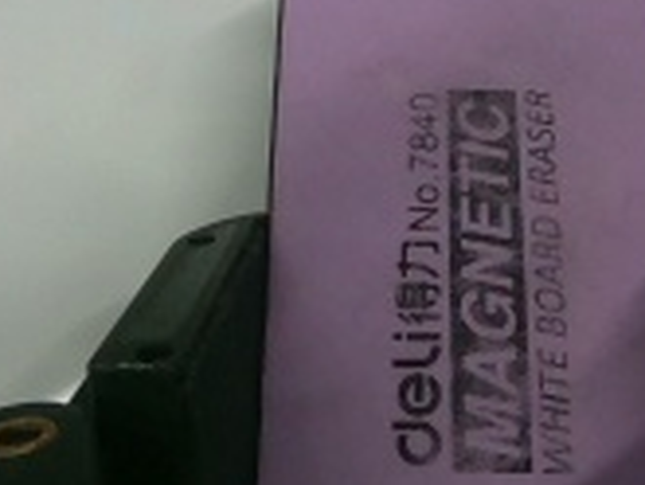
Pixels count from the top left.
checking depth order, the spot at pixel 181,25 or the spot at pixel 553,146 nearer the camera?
the spot at pixel 553,146
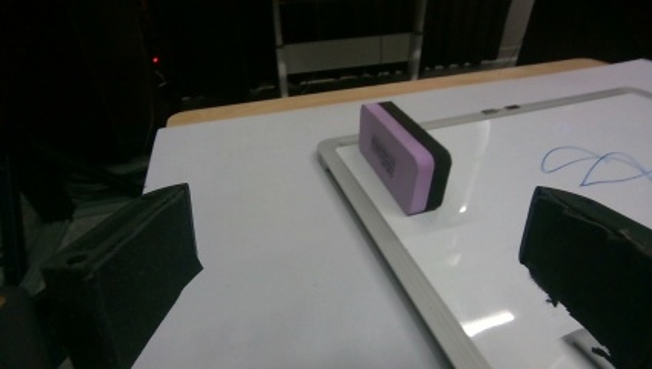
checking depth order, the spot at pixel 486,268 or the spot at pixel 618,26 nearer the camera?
the spot at pixel 486,268
